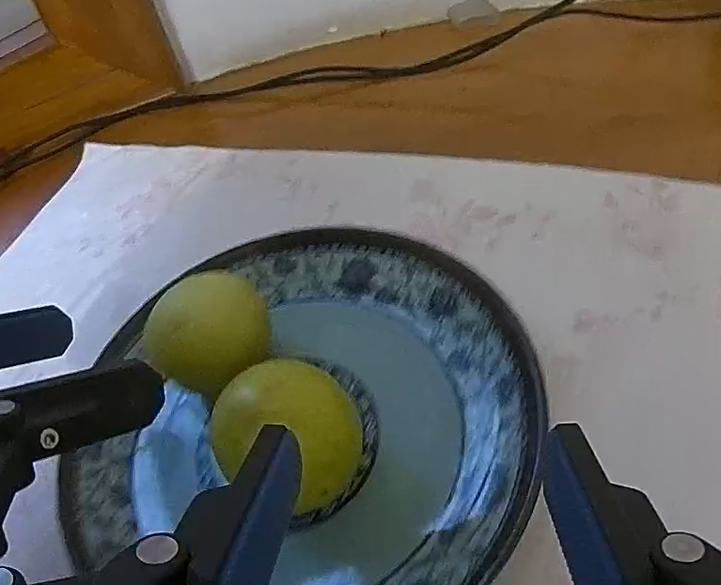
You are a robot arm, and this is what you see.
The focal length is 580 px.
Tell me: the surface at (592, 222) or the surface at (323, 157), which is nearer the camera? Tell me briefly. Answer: The nearer one is the surface at (592, 222).
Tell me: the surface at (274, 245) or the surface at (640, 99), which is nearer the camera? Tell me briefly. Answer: The nearer one is the surface at (274, 245).
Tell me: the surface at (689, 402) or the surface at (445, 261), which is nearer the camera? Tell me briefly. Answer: The nearer one is the surface at (689, 402).
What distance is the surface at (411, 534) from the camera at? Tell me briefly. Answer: Estimated at 0.163 m.
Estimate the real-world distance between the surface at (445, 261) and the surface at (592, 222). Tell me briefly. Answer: 0.074 m or so.
